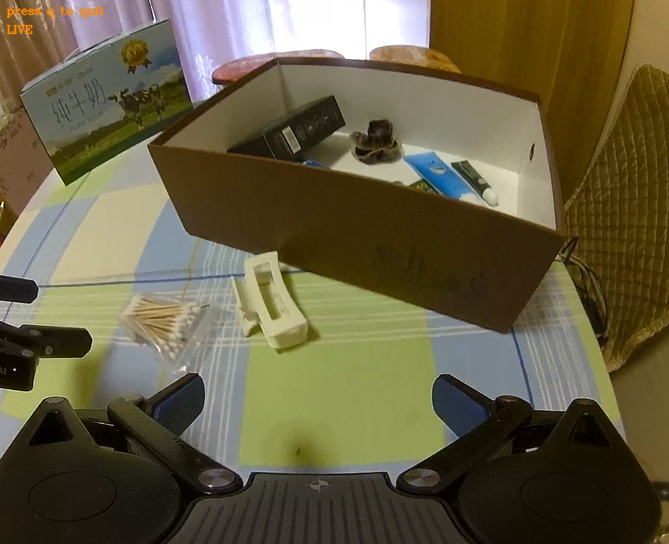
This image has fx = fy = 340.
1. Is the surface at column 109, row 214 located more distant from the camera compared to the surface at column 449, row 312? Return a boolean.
True
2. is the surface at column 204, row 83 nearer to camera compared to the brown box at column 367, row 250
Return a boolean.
False
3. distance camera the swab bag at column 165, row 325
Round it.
~0.27 meters
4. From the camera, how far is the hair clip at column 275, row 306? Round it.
~0.28 meters
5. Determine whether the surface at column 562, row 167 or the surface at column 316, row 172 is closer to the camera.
The surface at column 316, row 172
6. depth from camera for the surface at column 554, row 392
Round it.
~0.23 meters
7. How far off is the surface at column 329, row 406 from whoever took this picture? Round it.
~0.24 meters
